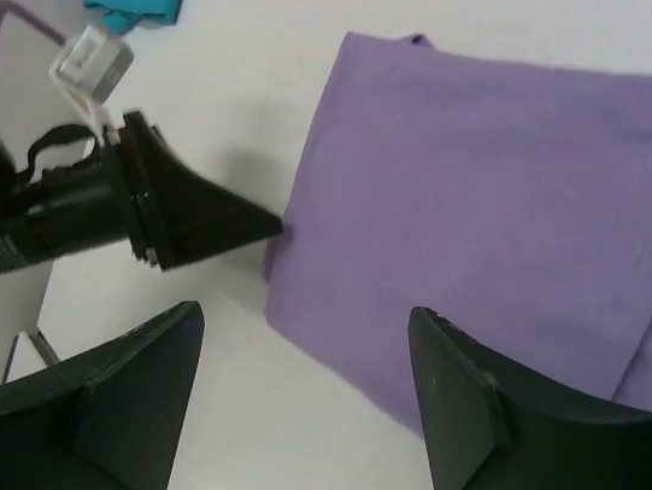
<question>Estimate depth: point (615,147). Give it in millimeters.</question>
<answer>229</answer>
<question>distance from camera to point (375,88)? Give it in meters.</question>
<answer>0.336</answer>
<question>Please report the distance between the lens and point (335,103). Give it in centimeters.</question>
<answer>36.0</answer>
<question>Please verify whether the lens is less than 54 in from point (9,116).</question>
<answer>yep</answer>
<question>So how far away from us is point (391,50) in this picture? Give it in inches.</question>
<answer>13.0</answer>
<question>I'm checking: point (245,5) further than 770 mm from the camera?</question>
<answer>nope</answer>
